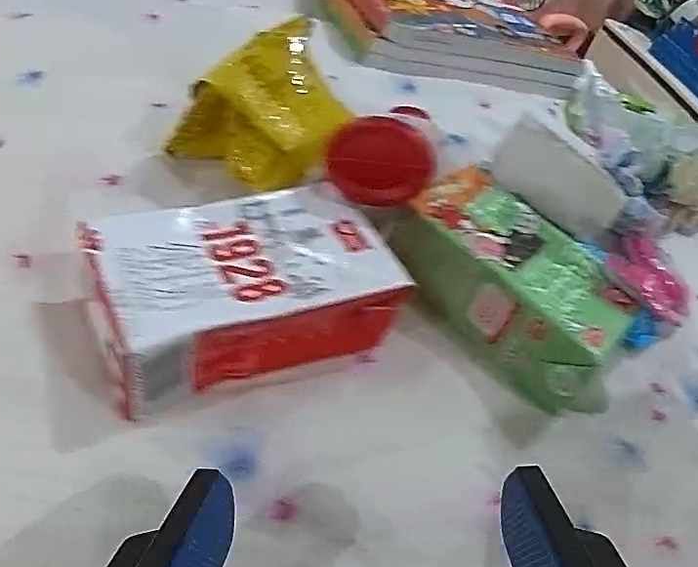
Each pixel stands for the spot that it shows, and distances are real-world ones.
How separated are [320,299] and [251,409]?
3.5 cm

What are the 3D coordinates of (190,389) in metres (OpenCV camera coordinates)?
(-0.042, 0.028, 0.154)

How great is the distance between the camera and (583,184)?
0.208 metres

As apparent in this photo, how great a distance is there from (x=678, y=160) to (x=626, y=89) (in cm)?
122.5

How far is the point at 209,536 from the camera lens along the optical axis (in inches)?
4.06

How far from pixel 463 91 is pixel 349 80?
2.81 inches

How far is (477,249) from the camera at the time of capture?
0.625 ft

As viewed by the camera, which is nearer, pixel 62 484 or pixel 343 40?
pixel 62 484

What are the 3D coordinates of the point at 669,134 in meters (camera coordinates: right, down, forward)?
(0.149, -0.072, 0.248)

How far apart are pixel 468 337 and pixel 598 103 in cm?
14.8

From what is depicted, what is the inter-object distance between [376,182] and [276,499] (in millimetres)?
97

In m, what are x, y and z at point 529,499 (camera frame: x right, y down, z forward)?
(0.032, 0.038, 0.099)

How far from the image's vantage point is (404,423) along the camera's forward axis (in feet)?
0.560

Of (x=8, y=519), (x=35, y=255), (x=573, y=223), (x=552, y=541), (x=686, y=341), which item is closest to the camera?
(x=552, y=541)

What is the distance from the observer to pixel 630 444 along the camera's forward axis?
0.619 feet

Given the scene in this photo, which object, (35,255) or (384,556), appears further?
(35,255)

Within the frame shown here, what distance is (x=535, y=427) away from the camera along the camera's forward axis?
0.182 m

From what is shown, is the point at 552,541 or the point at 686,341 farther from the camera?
the point at 686,341

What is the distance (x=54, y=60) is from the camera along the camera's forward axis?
247mm

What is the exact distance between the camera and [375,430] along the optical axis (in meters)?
0.166

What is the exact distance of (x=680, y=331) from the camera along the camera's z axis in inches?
9.53

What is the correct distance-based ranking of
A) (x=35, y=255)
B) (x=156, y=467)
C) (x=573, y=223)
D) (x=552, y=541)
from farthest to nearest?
(x=573, y=223), (x=35, y=255), (x=156, y=467), (x=552, y=541)

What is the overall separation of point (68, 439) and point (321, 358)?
7.6 cm
